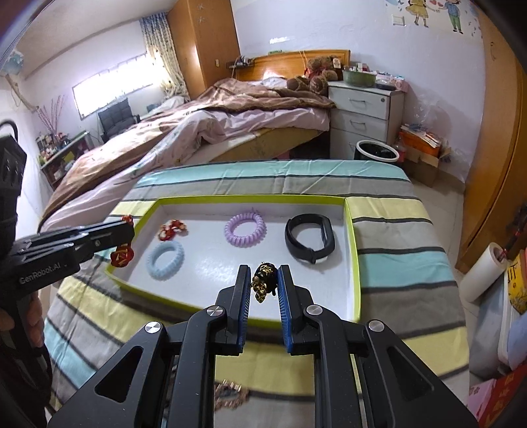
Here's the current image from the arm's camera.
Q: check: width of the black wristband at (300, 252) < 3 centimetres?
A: No
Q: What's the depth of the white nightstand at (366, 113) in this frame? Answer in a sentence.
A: The distance from the camera to the white nightstand at (366, 113) is 91.2 centimetres.
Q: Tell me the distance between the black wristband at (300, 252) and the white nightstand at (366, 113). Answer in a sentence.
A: The real-world distance between the black wristband at (300, 252) and the white nightstand at (366, 113) is approximately 109.9 centimetres.
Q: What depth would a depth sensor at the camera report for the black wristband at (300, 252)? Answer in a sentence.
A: From the lens, the black wristband at (300, 252) is about 20.3 centimetres away.
